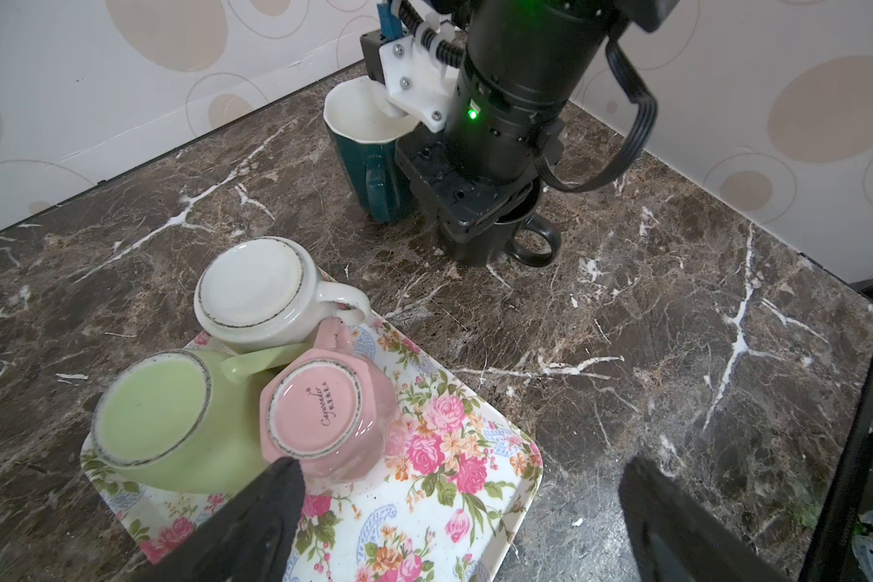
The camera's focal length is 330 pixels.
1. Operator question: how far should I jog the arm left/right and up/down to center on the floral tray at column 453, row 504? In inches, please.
0.2 inches to the left, 6.5 inches down.
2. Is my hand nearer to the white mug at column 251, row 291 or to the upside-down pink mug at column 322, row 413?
The upside-down pink mug.
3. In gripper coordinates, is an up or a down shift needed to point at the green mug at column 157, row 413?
Down.
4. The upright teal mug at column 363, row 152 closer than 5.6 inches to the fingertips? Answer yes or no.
No.
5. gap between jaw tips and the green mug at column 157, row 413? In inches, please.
Approx. 7.0 inches.
